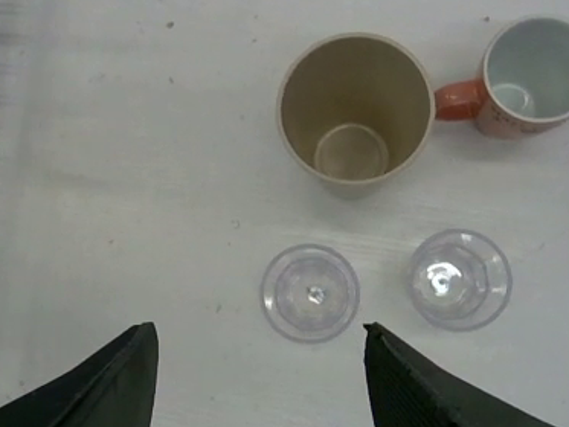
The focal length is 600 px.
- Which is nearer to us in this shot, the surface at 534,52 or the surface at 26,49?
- the surface at 534,52
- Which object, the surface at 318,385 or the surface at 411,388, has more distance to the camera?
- the surface at 318,385
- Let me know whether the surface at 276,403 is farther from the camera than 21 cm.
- yes
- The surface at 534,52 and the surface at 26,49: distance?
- ~38.9 cm
